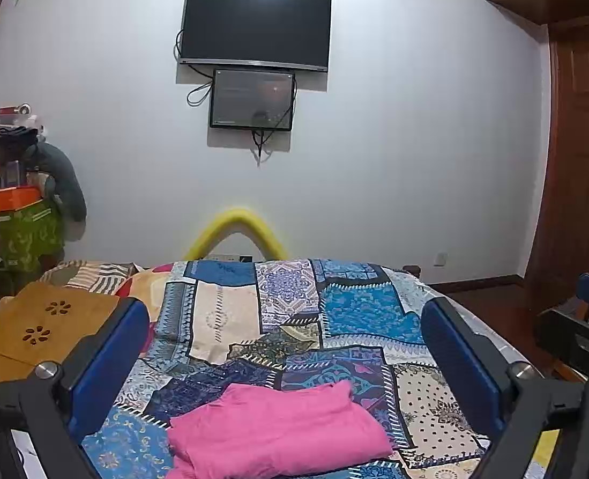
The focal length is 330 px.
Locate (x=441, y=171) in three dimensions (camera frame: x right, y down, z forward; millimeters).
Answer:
(880, -387, 1804)

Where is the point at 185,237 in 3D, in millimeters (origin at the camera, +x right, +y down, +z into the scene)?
(-564, -5, 1653)

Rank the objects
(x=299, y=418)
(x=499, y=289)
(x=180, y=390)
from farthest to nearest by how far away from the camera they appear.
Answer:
(x=499, y=289) > (x=180, y=390) > (x=299, y=418)

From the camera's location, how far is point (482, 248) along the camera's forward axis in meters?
2.050

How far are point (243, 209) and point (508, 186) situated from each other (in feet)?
5.908

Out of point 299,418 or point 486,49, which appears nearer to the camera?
point 299,418

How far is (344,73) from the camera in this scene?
60.21 inches

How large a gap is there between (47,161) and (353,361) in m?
1.533

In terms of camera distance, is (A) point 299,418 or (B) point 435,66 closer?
(A) point 299,418

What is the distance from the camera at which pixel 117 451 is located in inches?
13.53

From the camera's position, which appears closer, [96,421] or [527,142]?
[96,421]

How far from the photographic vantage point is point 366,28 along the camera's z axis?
1.464m

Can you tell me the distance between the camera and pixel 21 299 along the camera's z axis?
68.3 centimetres

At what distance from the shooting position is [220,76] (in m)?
1.370

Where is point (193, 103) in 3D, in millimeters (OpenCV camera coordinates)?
(-494, -657, 1458)

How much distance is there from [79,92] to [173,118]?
1.855 feet

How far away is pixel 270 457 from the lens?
32.6cm

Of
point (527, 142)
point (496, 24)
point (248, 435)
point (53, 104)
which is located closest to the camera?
point (248, 435)

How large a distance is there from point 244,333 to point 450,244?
1677 mm

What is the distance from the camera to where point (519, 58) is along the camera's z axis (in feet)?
5.446

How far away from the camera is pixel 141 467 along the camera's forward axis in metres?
0.338

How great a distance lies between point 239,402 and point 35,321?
595mm

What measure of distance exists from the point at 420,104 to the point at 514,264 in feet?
4.924
